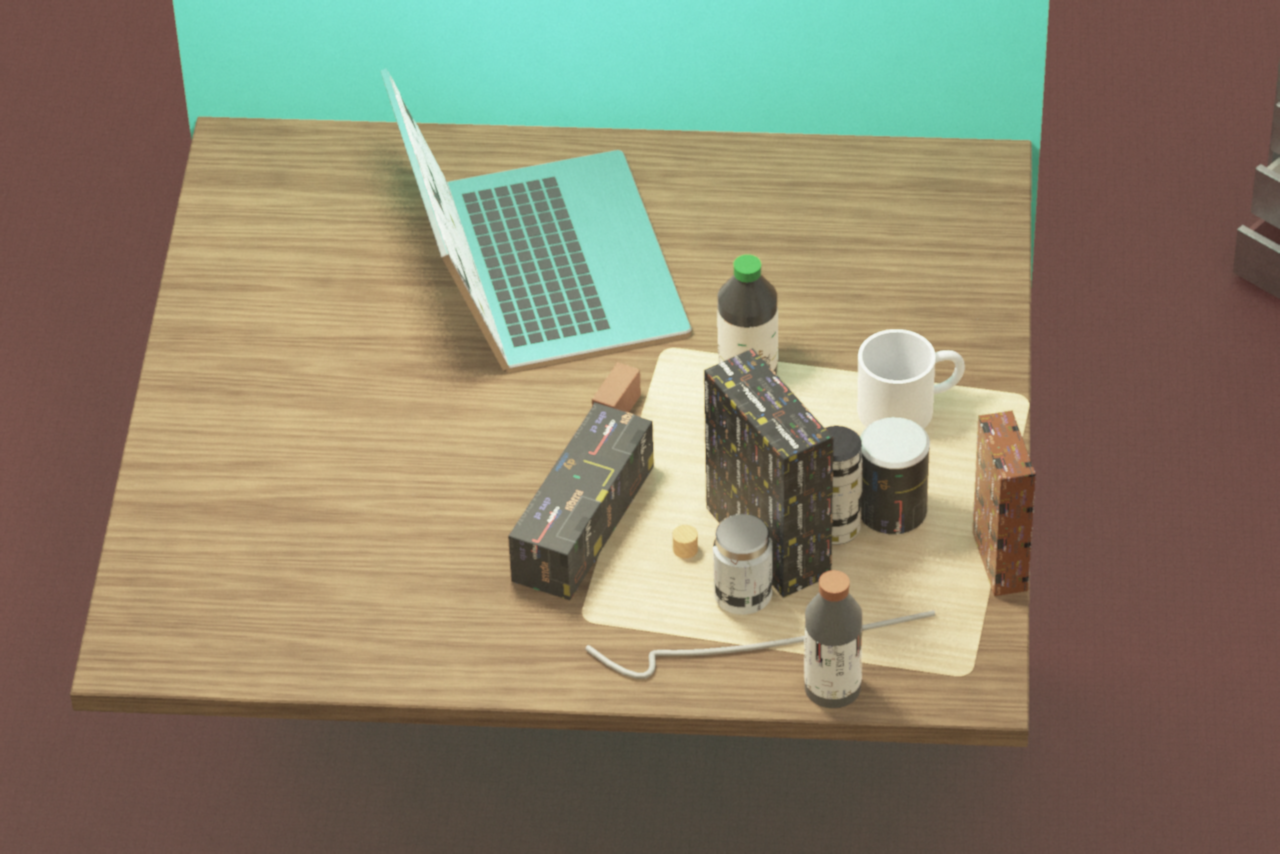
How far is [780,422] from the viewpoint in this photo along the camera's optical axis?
4207 mm

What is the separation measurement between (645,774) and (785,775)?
0.181 metres

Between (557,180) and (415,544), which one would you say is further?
(557,180)

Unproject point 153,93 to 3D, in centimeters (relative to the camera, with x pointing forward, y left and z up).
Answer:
(633.3, 74.6, 51.1)

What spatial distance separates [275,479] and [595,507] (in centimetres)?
37.5

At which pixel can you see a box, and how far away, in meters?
(581, 501), 4.326 meters

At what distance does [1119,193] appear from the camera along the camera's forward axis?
6.123 meters

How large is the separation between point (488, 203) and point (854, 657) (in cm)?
84.9

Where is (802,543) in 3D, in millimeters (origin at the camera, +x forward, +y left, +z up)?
(4276, -168, -121)

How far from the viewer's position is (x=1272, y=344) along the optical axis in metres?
5.891

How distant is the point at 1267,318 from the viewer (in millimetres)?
5928

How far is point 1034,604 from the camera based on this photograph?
18.211ft

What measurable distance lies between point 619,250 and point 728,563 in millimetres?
565

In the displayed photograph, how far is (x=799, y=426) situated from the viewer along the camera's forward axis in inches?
165.44

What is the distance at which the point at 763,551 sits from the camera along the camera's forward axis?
4246 mm

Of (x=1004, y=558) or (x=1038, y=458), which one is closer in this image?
(x=1004, y=558)

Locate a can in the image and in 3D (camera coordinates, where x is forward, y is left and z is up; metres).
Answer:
(894, 476), at (4.310, -0.265, -0.052)

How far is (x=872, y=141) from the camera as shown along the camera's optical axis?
15.824 ft

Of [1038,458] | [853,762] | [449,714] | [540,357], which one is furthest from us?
[1038,458]
